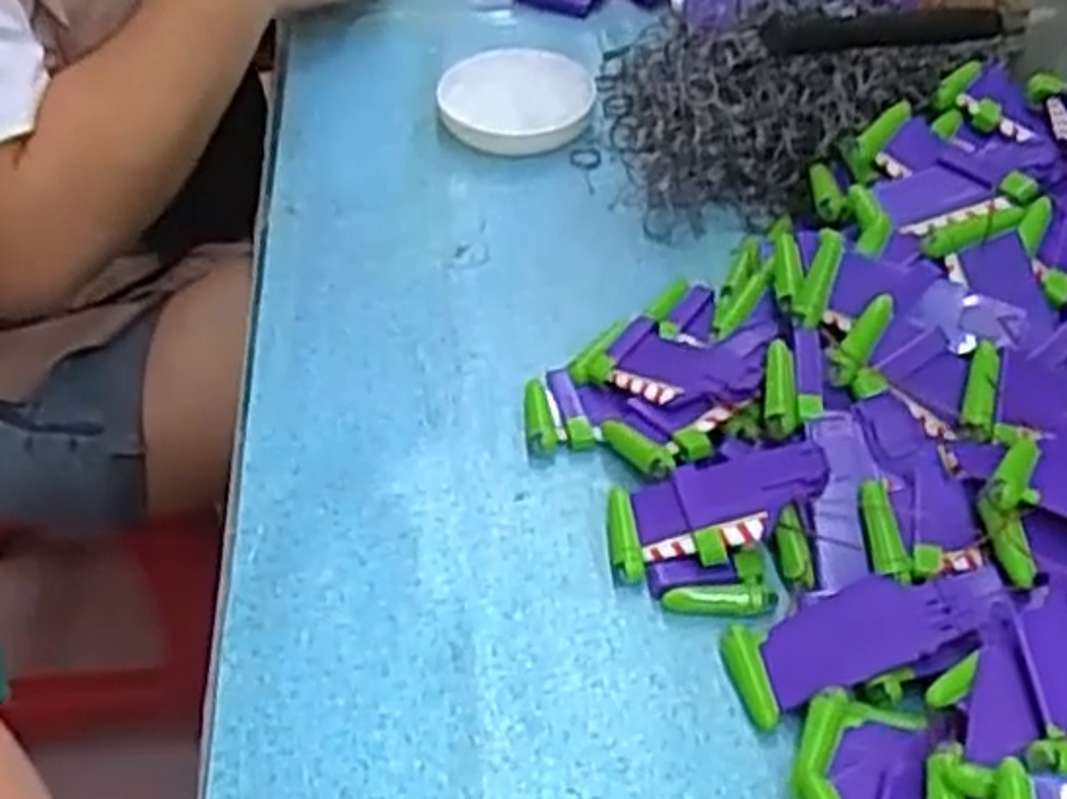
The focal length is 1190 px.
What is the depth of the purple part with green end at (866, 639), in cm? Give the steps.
Endpoints: (733, 687), (991, 571)
Actual span ≈ 10.3 cm
Span in the image = √((991 - 733)² + (687 - 571)²) = 283 px
Depth = focal length × actual span / span in the image = 1190 × 10.3 / 283 = 43.3 cm
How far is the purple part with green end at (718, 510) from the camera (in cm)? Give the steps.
Endpoints: (608, 545), (827, 462)
Actual span ≈ 9.3 cm
Span in the image = √((827 - 608)² + (545 - 462)²) = 234 px
Depth = focal length × actual span / span in the image = 1190 × 9.3 / 234 = 47.3 cm
